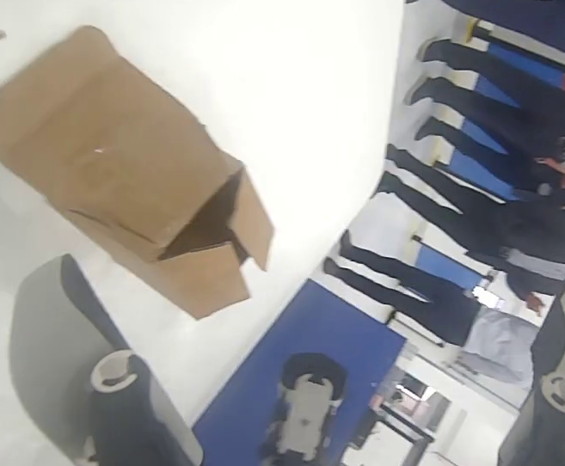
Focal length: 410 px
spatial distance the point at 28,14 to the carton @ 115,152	2.6 in.
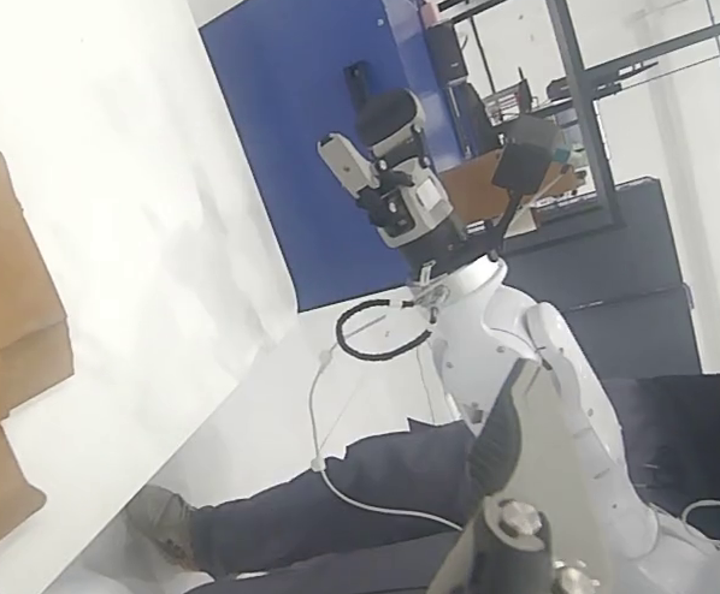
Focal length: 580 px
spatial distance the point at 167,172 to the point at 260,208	6.9 in.
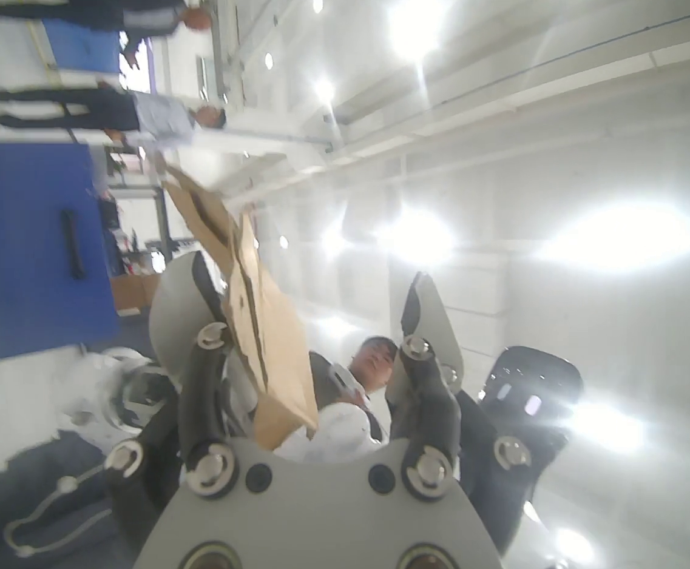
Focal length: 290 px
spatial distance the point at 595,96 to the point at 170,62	256.9 in.
